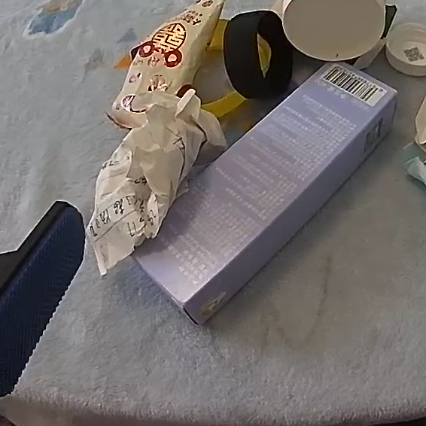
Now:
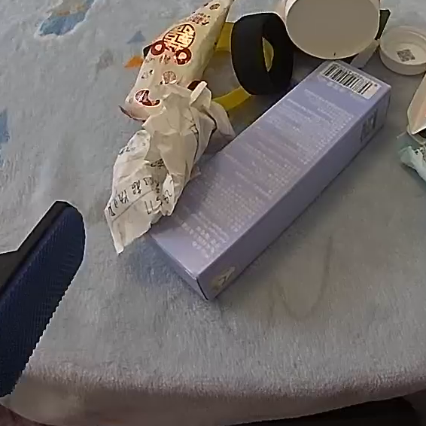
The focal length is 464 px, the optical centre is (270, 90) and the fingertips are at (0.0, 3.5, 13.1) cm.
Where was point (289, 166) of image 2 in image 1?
[284, 183]
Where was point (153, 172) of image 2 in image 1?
[137, 189]
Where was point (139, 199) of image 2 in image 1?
[122, 219]
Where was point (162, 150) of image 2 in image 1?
[144, 168]
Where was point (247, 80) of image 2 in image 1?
[241, 84]
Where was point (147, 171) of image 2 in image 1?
[131, 189]
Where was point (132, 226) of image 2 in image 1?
[115, 248]
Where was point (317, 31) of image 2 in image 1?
[316, 31]
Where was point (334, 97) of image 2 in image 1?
[335, 104]
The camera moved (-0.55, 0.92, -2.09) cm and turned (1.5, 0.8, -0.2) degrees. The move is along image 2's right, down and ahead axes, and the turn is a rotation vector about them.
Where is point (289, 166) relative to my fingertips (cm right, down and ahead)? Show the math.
In image 1: (284, 183)
Lens distortion: small
Without the rotation = (284, 183) rotated by (-1.5, -0.8, 0.2) degrees = (277, 196)
Parallax in y = 196 - 166 = 30 px
Pixels from centre = 196 - 90 = 106 px
Depth = (focal length × move down - pixels from centre × move ahead) / parallax = (464 × 0.92 - 106 × (-2.09)) / 30 = (426.88 - (-221.54)) / 30 = 648.42 / 30 = 21.6 cm
Right of the camera = (x - centre x) × depth / focal length = (289 - 270) × 21.6 / 464 = 0.9 cm
Down from the camera = (y - centre y) × depth / focal length = (166 - 90) × 21.6 / 464 = 3.5 cm
From the fingertips = (right, down, depth) - fingertips = (0.9, 3.5, 21.6) - (0.0, 3.5, 13.1) = (0.9, 0.0, 8.5) cm
Is that point where the fingertips would close? no
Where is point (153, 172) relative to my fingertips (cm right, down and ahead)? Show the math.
In image 1: (137, 189)
Lens distortion: small
Without the rotation = (137, 189) rotated by (-1.5, -0.8, 0.2) degrees = (129, 202)
Parallax in y = 202 - 172 = 30 px
Pixels from centre = 202 - 90 = 112 px
Depth = (focal length × move down - pixels from centre × move ahead) / parallax = (464 × 0.92 - 112 × (-2.09)) / 30 = (426.88 - (-234.08)) / 30 = 660.96 / 30 = 22.0 cm
Right of the camera ≈ -5.7 cm
Down from the camera ≈ 4.0 cm
From the fingertips = (right, down, depth) - fingertips = (-5.7, 4.0, 22.0) - (0.0, 3.5, 13.1) = (-5.7, 0.5, 8.9) cm
Is that point where the fingertips would close? no
